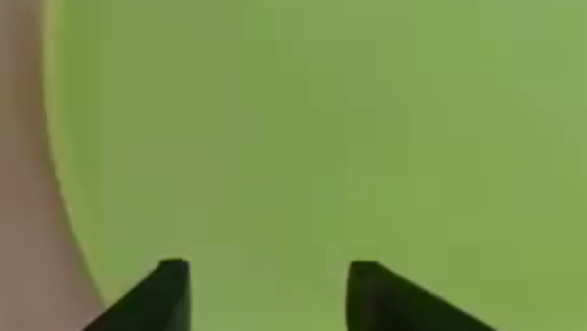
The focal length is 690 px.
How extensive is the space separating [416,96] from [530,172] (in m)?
0.044

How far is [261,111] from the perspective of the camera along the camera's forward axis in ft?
0.557

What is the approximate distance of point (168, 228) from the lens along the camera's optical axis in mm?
166

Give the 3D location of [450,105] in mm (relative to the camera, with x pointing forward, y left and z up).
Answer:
(189, -41, 16)

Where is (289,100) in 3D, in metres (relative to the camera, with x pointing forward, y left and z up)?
(0.172, 0.002, 0.016)

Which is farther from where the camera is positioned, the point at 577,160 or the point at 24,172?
the point at 577,160

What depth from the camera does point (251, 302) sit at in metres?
0.179

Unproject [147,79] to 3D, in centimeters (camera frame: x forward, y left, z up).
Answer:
(15.7, 3.4, 2.0)

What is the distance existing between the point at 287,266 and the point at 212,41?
0.061 metres

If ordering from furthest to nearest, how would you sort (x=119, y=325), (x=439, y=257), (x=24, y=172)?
(x=439, y=257) → (x=24, y=172) → (x=119, y=325)

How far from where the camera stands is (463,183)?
0.196m

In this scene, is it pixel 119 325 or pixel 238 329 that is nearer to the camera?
pixel 119 325

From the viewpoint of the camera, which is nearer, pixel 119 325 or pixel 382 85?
pixel 119 325

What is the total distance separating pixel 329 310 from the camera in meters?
0.188

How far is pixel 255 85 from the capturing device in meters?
0.168

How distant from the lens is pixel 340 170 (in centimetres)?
18.1

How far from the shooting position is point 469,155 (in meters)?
0.194

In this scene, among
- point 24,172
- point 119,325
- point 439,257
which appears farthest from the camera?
point 439,257

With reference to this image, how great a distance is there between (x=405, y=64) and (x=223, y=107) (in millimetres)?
49

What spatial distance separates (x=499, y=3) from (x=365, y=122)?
0.153 ft

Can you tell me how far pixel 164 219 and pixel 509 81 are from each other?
0.100 m

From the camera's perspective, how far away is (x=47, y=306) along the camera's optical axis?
0.533ft

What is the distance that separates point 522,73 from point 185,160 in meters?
0.095
